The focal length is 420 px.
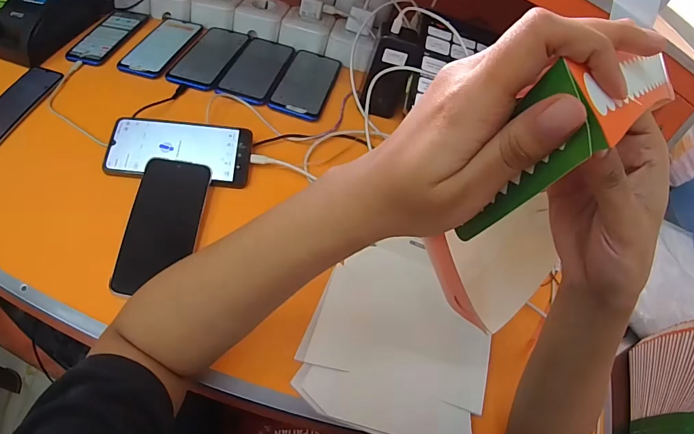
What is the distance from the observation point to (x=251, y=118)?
1.706 ft

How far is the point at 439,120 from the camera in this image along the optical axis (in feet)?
0.480

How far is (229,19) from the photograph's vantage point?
2.027 ft

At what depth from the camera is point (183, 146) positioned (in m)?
0.449

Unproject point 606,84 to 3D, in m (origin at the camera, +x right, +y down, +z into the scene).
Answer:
(0.088, -0.044, 0.116)

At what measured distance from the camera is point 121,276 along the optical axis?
0.349 metres

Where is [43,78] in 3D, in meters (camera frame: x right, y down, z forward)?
(-0.441, -0.201, 0.465)

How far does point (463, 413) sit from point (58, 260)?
418mm

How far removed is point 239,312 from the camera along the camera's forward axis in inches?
9.31

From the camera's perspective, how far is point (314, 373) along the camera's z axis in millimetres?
344

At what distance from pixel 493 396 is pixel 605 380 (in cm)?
15.4

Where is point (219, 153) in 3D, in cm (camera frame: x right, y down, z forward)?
(-14.6, -7.2, 45.8)

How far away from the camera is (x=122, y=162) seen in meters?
0.420

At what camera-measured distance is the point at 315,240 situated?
205 millimetres
